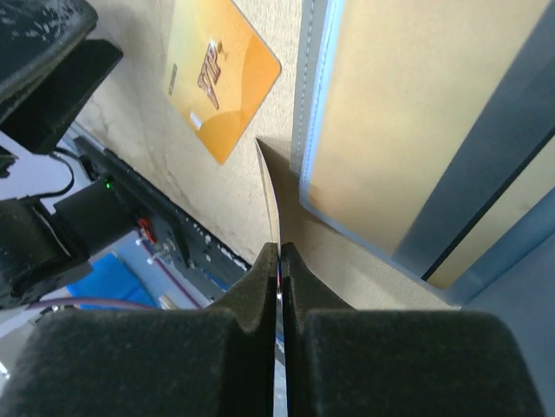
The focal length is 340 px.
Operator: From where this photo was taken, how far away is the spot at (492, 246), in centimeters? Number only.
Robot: 8.2
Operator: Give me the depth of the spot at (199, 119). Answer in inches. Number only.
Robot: 7.0
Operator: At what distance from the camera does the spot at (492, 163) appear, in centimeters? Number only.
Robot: 7.0
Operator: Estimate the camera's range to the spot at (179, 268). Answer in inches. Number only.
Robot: 15.0
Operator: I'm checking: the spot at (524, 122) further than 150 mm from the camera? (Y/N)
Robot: N
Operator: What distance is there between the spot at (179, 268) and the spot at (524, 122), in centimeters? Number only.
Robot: 36.6
